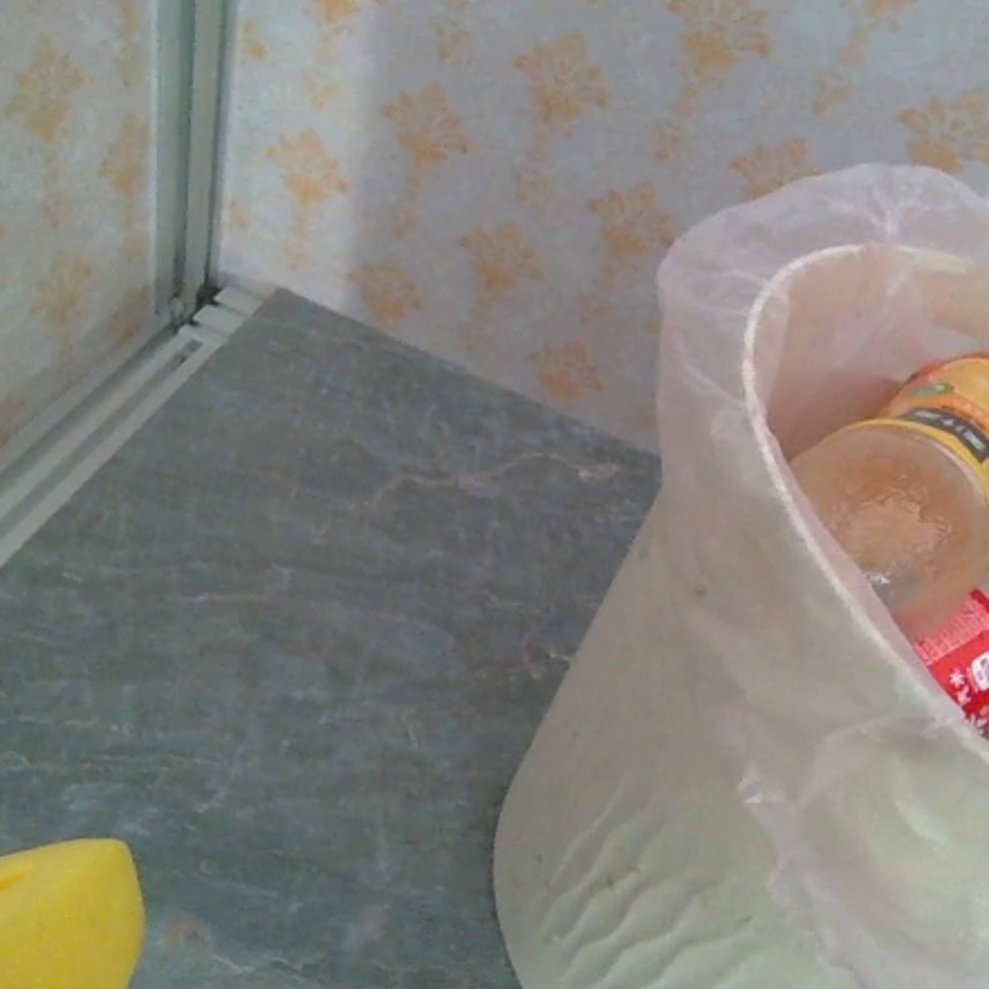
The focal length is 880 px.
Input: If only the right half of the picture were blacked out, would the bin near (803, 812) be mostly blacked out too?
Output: yes
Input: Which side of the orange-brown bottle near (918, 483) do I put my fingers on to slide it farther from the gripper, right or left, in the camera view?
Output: left
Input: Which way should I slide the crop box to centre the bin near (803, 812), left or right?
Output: right
